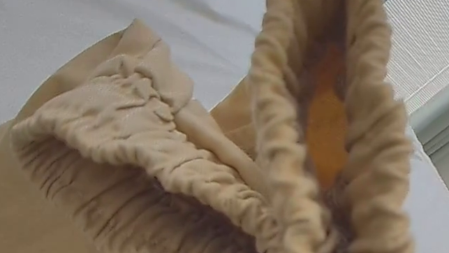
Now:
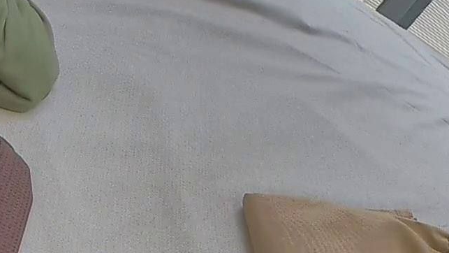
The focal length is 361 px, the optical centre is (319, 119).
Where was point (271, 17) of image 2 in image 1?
out of view
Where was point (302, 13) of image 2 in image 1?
[211, 0]
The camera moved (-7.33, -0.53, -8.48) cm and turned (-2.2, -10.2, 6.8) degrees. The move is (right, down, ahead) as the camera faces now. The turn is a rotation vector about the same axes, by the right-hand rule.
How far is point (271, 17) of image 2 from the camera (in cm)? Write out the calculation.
Same point in image 1: out of view, so can't triangulate
Depth: about 60.5 cm
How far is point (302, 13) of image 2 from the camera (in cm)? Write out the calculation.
Same point in image 1: (211, 0)
Lens distortion: too large to triangulate
Depth: about 73.9 cm
